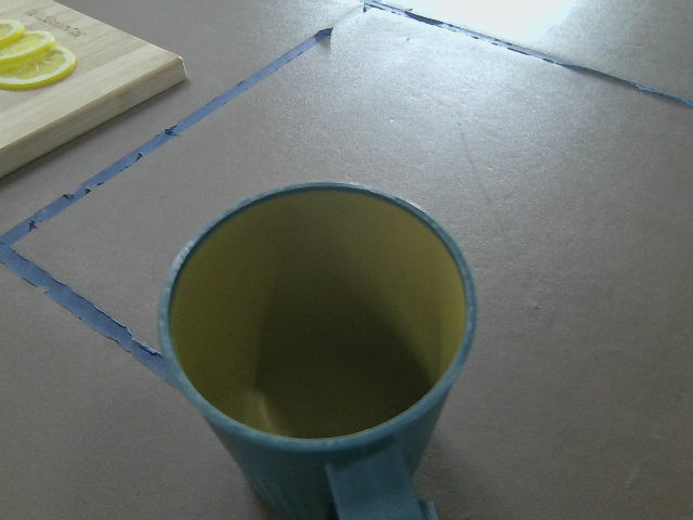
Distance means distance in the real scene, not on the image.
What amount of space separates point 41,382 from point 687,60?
543 mm

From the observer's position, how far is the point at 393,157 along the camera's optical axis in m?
0.329

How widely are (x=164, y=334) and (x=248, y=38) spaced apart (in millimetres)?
369

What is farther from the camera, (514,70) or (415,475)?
(514,70)

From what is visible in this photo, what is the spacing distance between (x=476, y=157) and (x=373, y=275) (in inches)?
7.50

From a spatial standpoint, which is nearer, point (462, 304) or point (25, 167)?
point (462, 304)

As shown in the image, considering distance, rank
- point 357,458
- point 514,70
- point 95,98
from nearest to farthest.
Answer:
point 357,458 < point 95,98 < point 514,70

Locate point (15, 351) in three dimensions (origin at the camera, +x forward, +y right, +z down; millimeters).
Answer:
(224, -148, 40)

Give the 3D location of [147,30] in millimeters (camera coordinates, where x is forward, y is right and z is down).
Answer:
(429, -170, -198)

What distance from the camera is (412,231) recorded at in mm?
151

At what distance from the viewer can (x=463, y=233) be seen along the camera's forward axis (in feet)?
0.939

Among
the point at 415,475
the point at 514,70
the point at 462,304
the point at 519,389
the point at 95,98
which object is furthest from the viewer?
the point at 514,70

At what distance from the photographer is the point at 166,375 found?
22.0 centimetres

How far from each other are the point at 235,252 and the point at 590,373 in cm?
17.2

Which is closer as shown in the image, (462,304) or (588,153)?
(462,304)

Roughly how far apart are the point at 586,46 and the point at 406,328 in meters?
0.397

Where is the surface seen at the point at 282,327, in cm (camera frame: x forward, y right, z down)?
(19.4, -2.5, 2.5)

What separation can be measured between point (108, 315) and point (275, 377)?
0.304 ft

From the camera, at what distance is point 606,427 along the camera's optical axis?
0.213 metres

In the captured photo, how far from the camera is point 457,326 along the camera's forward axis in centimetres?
14.2

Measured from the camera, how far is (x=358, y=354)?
0.680ft

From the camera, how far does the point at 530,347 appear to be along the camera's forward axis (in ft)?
0.781

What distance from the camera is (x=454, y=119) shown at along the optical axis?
362 millimetres
